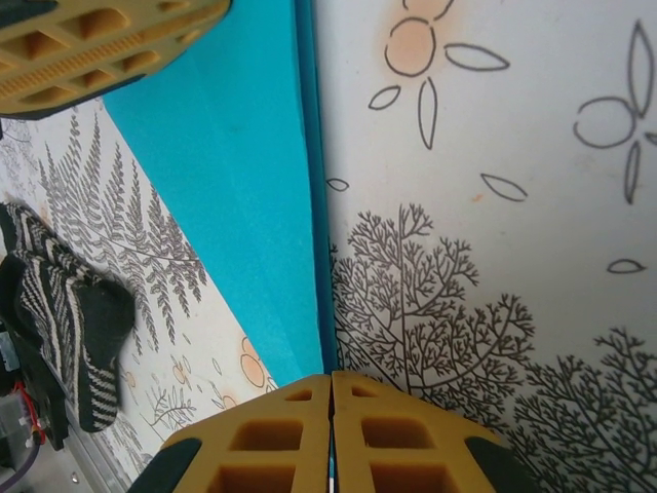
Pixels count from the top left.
<question>The sock at (72, 329) or the spot at pixel (82, 472): which one is farther away from the camera? Reply in plain English.</question>
<answer>That would be the spot at pixel (82, 472).</answer>
<question>Camera-to-paper at (246, 206) range? Reply in plain English.</question>
<answer>About 10.0 cm from the camera.</answer>
<question>Between the spot at pixel (52, 445) and the spot at pixel (263, 78), which is nearer the lens? Reply in plain English.</question>
<answer>The spot at pixel (263, 78).</answer>
<question>What's the distance between the spot at pixel (530, 295) and the paper at (246, 206)? Reply in plain English.</question>
<answer>About 6.6 cm, straight-line.</answer>
<question>How much distance separates the camera from the spot at pixel (103, 400)? Reply in plain English.</question>
<answer>20.1 cm from the camera.</answer>
<question>Pick the nearer of the spot at pixel (213, 110) and the spot at pixel (530, 295). Reply in plain English.</question>
<answer>I'd say the spot at pixel (530, 295).</answer>
